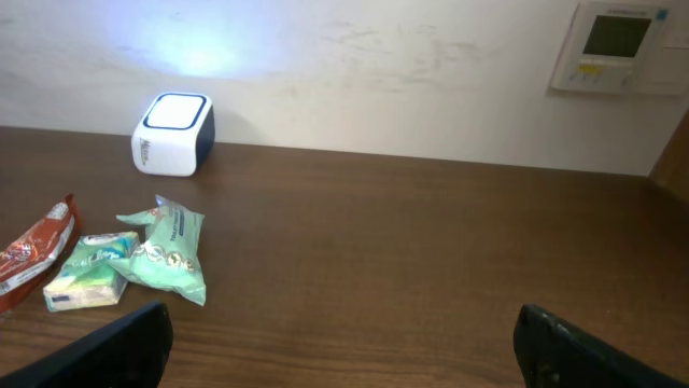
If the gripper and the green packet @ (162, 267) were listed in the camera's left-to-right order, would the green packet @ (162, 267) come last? no
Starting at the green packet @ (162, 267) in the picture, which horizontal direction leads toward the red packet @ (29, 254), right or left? left
